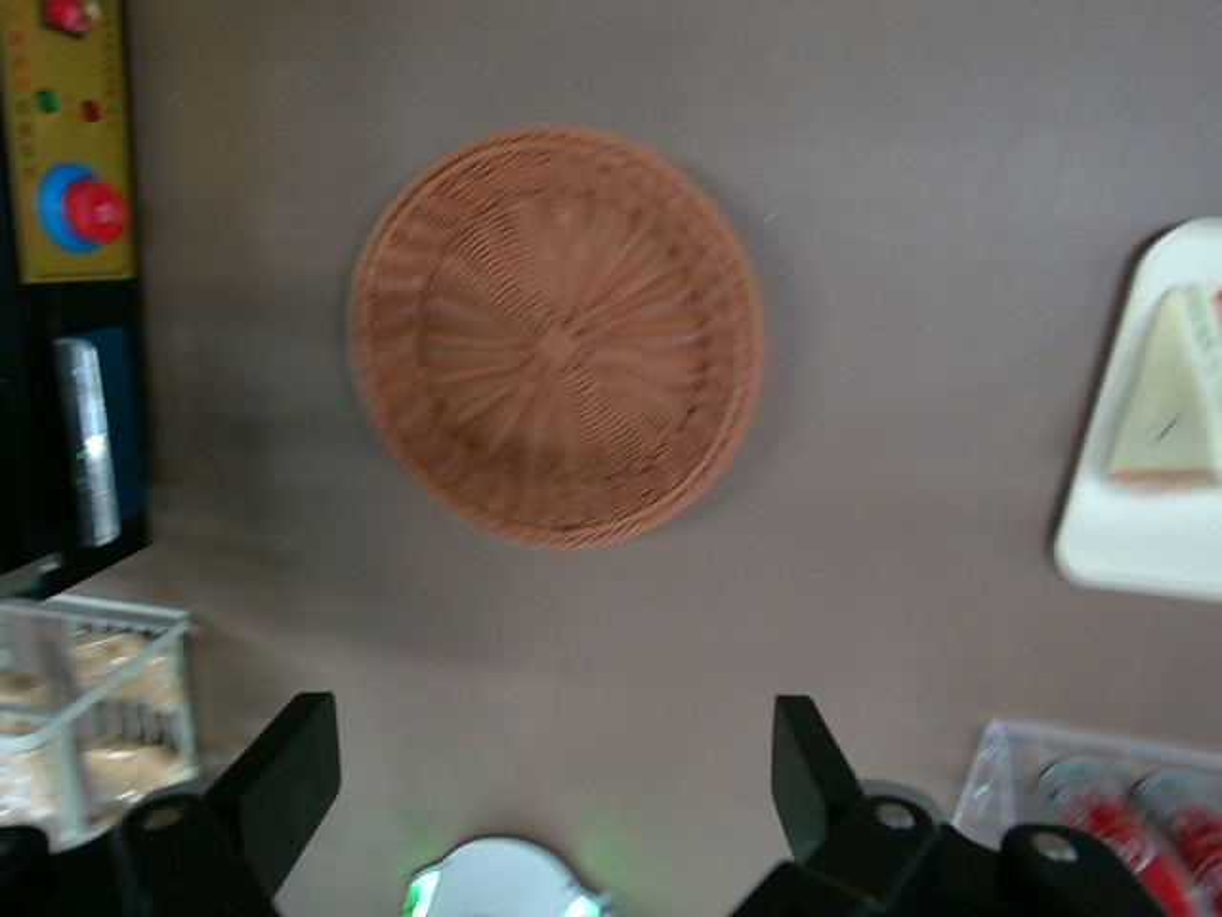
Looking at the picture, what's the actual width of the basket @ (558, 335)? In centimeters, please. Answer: about 29 centimeters
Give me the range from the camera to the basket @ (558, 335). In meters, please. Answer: about 0.55 meters
